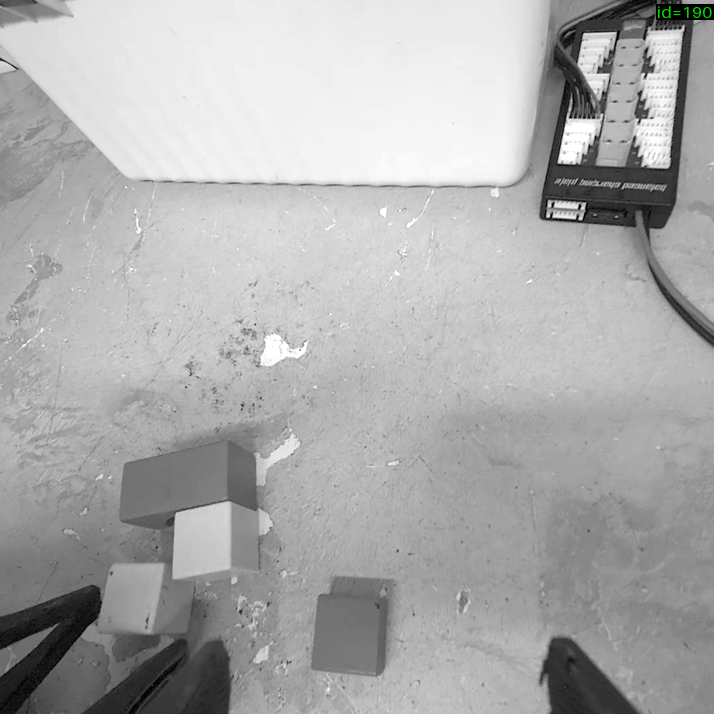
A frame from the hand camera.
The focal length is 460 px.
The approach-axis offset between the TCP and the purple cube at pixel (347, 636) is 8 cm.
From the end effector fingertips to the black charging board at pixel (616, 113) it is 29 cm.
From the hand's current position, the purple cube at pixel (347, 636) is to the left.
